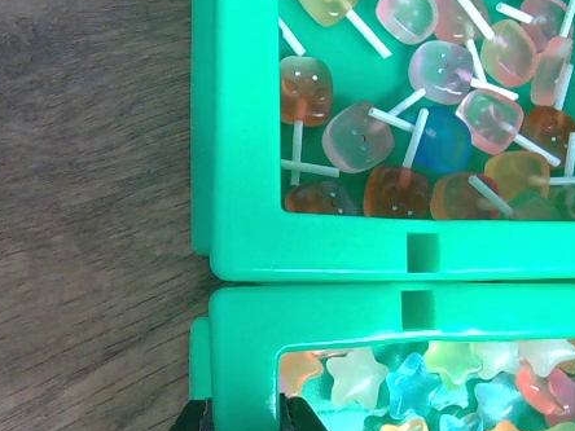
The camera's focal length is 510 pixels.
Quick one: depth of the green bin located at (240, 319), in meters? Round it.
about 0.08 meters
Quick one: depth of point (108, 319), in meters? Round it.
about 0.14 meters
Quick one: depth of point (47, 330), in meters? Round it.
about 0.14 meters
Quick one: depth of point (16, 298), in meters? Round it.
about 0.13 meters
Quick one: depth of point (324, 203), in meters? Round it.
about 0.16 meters
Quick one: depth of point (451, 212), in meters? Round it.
about 0.17 meters
